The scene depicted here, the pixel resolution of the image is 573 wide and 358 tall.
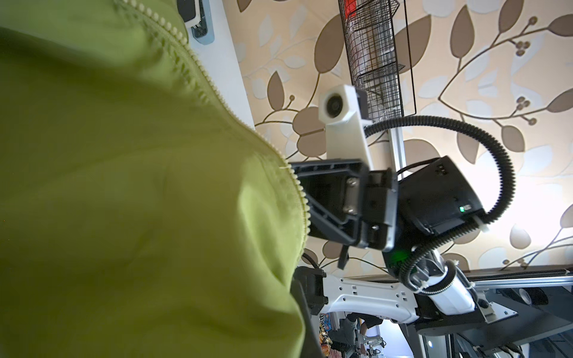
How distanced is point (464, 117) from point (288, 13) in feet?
1.892

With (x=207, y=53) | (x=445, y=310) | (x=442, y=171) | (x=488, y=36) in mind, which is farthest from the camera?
(x=488, y=36)

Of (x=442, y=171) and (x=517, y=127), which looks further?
(x=517, y=127)

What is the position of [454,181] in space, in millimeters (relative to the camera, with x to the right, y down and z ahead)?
(169, 2, 201)

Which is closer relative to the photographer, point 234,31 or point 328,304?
point 328,304

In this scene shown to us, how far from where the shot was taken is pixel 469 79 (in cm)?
53.3

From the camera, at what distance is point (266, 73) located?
0.654 metres

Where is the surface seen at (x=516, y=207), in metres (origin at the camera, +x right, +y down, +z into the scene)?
(0.668, 0.077, 0.579)

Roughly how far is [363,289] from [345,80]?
52.7 cm

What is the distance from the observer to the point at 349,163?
7.04 inches

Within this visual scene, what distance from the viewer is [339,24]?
573 millimetres

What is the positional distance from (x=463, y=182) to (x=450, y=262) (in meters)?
0.158

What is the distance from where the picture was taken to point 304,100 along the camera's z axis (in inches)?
25.46

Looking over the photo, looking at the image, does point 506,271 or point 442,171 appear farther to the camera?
point 506,271

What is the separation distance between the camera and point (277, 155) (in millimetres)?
104

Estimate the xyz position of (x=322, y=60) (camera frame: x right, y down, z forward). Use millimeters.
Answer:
(110, -336, 607)

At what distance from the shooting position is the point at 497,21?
0.494 metres

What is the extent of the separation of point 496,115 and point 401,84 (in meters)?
0.258

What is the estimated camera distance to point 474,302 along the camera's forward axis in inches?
13.16

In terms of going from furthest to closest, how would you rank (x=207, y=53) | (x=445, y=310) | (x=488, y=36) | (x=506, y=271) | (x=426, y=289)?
(x=506, y=271) > (x=488, y=36) > (x=207, y=53) > (x=445, y=310) > (x=426, y=289)

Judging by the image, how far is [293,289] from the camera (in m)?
0.087

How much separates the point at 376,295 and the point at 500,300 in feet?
1.801

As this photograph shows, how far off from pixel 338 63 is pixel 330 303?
59.2 cm
